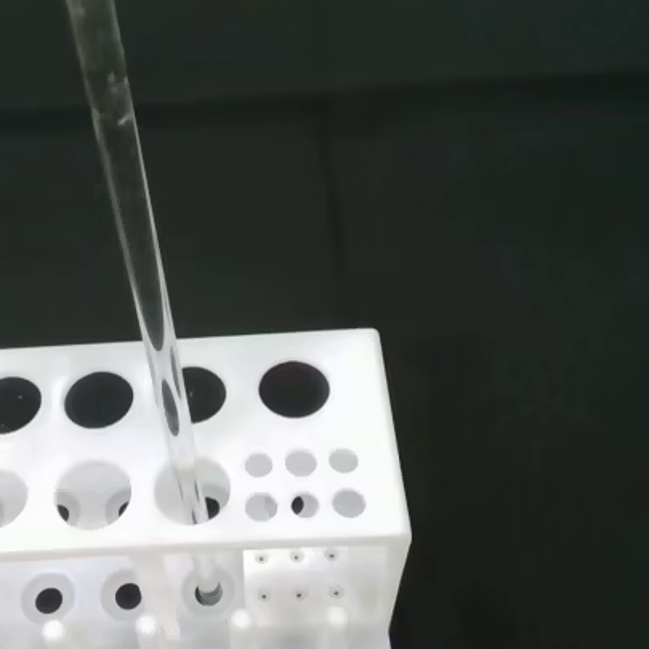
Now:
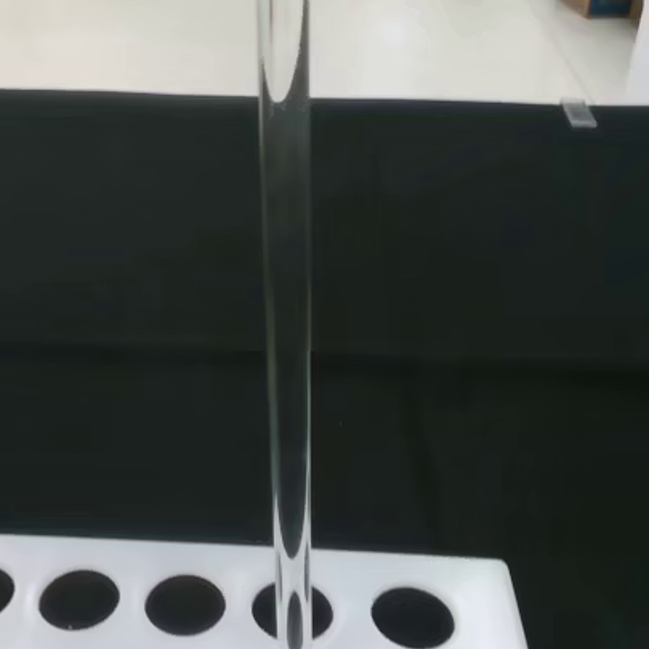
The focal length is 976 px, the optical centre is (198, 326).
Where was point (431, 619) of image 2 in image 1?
[312, 387]
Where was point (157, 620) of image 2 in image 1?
[75, 417]
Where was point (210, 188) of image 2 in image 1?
out of view
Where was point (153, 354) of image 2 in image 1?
[71, 117]
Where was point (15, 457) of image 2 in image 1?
out of view
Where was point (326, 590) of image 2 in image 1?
[220, 373]
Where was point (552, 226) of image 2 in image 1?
out of view
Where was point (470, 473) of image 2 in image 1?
[378, 209]
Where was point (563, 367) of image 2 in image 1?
[473, 85]
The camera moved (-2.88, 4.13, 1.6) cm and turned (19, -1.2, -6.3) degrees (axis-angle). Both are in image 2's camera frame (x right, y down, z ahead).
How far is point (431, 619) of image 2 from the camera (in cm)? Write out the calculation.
Match in image 1: (312, 387)
Lens distortion: small
With the camera's turn undone = (312, 387) rotated by (-19, 1.2, 6.3) degrees = (316, 747)
Parallax in y = 747 - 619 = 128 px
Pixels from centre = 747 - 326 = 421 px
Depth = (focal length * move down - pixels from centre * move ahead) / parallax = (976 * 4.13 - 421 * 1.6) / 128 = (4030.88 - 673.6) / 128 = 3357.28 / 128 = 26.2 cm
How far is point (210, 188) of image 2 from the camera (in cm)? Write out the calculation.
Match in image 1: out of view, so can't triangulate
Depth by eye: about 64.9 cm
